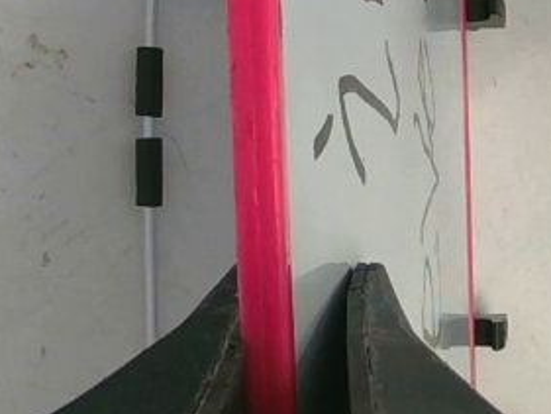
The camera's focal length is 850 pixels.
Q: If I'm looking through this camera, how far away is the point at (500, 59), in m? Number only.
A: 0.417
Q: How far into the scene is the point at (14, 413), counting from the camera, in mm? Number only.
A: 314
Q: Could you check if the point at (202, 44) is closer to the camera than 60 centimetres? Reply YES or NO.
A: YES.
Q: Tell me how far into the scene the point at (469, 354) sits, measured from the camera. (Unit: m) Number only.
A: 0.413
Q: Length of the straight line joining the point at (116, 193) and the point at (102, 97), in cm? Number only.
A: 3.7
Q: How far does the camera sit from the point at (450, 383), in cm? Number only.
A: 9.0
